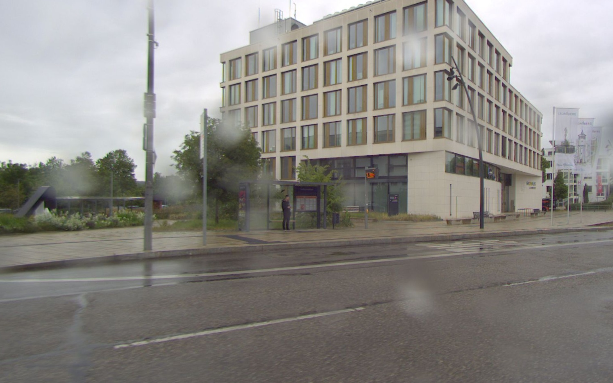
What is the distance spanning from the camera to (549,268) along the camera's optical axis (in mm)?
7987

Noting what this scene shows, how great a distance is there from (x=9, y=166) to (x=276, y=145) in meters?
34.7

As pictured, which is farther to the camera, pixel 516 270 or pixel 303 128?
pixel 303 128

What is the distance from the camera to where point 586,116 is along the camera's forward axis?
2879 cm

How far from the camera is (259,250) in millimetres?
11604

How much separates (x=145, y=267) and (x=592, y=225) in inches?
792

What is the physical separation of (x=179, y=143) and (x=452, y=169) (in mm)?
25444

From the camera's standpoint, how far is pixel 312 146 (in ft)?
149

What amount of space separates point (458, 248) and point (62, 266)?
32.1ft

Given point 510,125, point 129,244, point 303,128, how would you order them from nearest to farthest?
point 129,244, point 303,128, point 510,125

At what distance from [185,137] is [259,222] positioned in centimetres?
621

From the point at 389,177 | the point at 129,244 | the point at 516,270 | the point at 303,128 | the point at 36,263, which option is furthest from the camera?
the point at 303,128

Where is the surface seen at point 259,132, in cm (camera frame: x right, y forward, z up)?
(-574, 5111, 708)

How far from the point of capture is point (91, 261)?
9915mm

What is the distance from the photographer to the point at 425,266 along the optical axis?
27.6ft

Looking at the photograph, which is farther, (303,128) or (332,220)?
(303,128)

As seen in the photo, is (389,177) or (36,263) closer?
(36,263)

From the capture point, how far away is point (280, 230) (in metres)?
20.5

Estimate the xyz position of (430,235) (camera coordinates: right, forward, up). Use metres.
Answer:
(4.52, 14.38, -1.56)

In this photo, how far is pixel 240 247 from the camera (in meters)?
11.4

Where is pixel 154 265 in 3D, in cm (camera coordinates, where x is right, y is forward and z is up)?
(-377, 1039, -178)

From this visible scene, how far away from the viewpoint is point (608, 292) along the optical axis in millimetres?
6046

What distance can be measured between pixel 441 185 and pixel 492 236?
22140 millimetres
